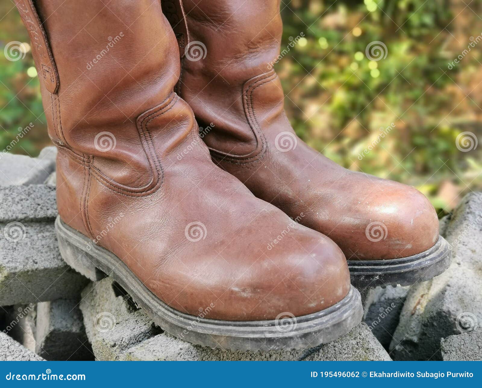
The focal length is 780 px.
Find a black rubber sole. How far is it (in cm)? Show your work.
Pixel: (202, 326)
Edges: (65, 261), (332, 340)
Apparent size = √((332 − 65)² + (340 − 261)²) = 278 px
True size ≈ 25.0 cm
Distance from the camera = focal length × true size / apparent size = 780 × 25.0 / 278 = 70.1 cm
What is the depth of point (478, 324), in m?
0.83
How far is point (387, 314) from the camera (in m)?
0.92
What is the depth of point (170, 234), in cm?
73.0
